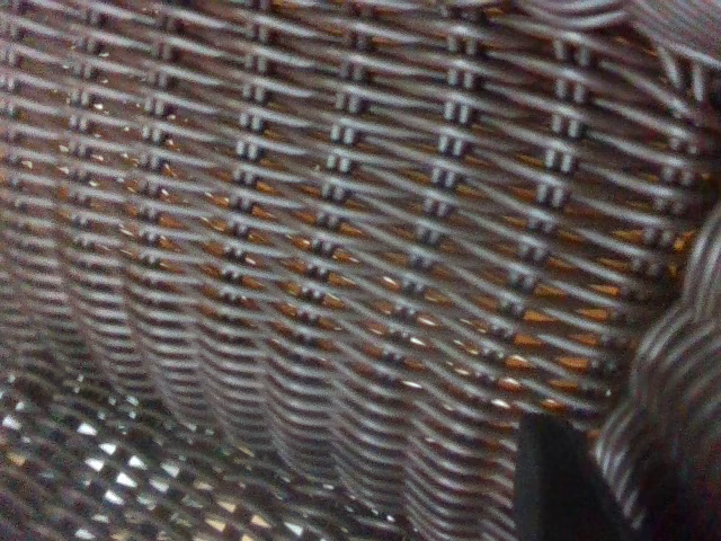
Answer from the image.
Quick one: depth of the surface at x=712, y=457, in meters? 0.12
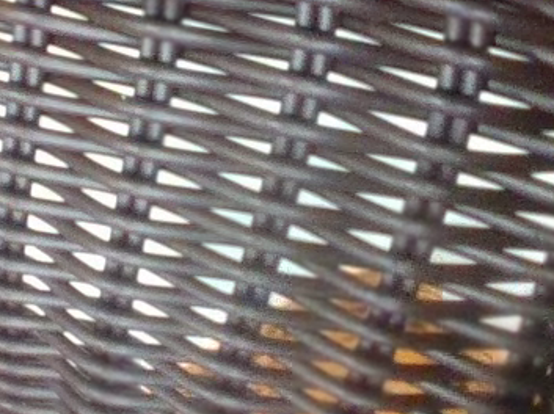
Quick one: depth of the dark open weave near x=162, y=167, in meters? 0.17
